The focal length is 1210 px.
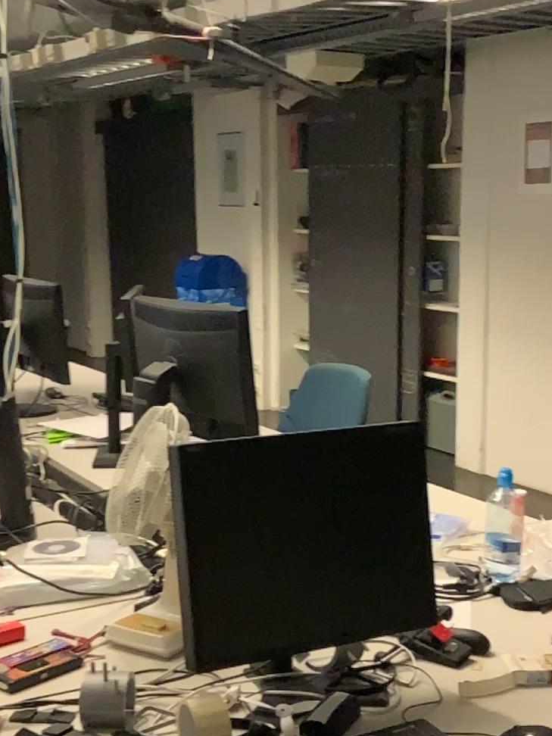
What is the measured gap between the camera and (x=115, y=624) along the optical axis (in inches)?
88.9

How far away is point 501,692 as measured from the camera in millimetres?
1932

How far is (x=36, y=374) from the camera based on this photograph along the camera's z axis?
417 centimetres

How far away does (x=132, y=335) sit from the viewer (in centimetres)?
321

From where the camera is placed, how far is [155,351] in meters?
3.12

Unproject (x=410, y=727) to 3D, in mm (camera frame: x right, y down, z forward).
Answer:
(203, 539, 1784)

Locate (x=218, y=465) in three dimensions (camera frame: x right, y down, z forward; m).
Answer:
(-0.09, 0.15, 1.83)

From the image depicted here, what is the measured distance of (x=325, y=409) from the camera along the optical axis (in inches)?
145

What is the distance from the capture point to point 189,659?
188 cm

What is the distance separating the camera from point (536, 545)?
106 inches

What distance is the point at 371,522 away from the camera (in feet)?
6.37
